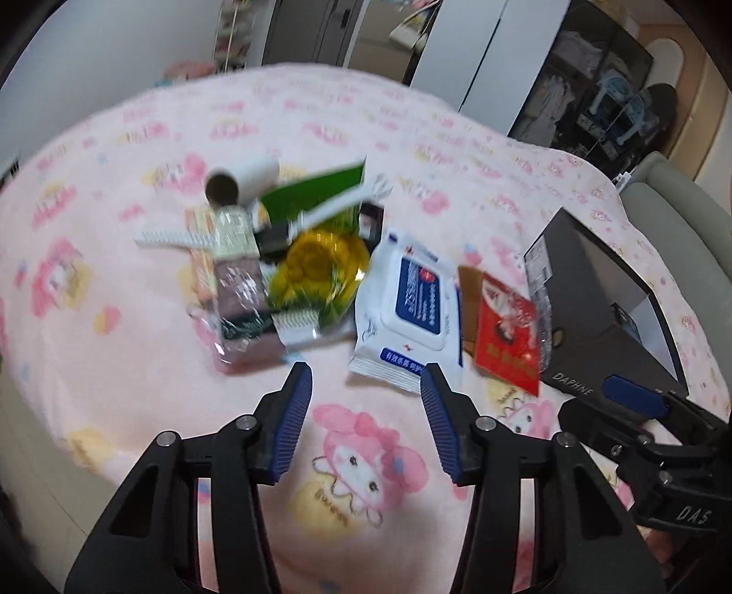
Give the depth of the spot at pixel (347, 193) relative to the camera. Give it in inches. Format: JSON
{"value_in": 7.7}
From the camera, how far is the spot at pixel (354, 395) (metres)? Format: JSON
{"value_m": 0.190}
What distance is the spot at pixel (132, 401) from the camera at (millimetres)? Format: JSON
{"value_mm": 126}
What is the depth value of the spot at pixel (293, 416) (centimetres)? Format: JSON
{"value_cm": 8.9}
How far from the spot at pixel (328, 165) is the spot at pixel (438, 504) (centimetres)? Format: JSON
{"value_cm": 40.6}
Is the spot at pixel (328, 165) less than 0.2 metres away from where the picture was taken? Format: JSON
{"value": false}
